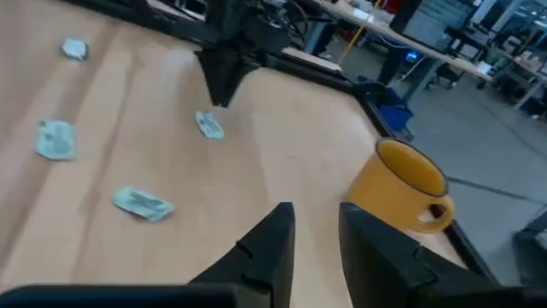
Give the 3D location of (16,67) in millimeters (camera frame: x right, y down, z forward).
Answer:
(-314, -105, 419)

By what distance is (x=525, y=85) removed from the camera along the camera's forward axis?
4607 millimetres

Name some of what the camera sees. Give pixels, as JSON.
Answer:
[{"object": "amber cup", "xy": [406, 181]}]

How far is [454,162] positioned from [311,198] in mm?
3008

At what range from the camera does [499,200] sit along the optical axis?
281.5 cm

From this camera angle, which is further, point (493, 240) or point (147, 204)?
point (493, 240)

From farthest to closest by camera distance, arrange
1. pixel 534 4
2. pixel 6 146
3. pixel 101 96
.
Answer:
pixel 534 4
pixel 101 96
pixel 6 146

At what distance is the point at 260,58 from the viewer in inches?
20.21

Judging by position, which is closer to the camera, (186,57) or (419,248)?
(419,248)

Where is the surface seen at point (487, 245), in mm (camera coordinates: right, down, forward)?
(1410, 602, 2187)

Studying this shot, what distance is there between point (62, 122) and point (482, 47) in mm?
3541

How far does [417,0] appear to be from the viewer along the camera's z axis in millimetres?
2343

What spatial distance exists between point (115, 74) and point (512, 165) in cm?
421.0

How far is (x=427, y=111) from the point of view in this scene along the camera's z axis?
379.7 cm

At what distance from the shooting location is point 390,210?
432 mm

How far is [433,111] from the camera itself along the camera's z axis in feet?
12.824

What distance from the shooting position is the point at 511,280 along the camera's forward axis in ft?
6.543

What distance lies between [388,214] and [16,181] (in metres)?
0.405
